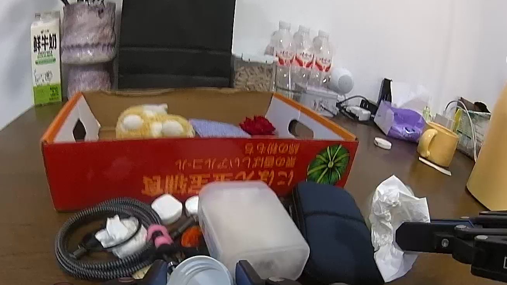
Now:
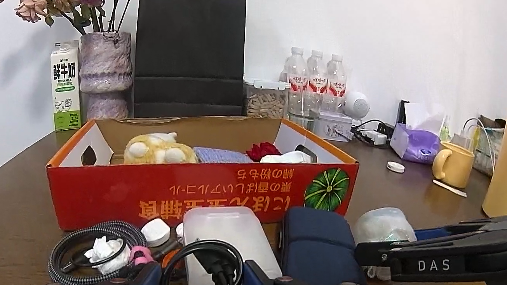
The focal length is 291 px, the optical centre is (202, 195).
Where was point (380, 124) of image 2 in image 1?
[363, 101]
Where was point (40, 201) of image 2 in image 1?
[30, 180]
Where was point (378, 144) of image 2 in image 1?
[362, 120]
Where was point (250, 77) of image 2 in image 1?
[238, 50]
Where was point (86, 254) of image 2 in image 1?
[97, 237]
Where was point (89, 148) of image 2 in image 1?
[79, 121]
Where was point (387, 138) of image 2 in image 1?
[371, 115]
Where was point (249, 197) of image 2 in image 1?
[254, 171]
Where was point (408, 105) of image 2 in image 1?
[392, 84]
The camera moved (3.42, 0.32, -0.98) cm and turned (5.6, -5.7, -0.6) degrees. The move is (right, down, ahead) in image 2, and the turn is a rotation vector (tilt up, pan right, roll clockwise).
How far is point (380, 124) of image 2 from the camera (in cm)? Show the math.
Same point in image 1: (363, 101)
Lens distortion: too large to triangulate
Depth by eye ≈ 76.4 cm
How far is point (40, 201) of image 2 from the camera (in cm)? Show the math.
Same point in image 1: (30, 180)
Lens distortion: too large to triangulate
Depth by eye ≈ 33.5 cm
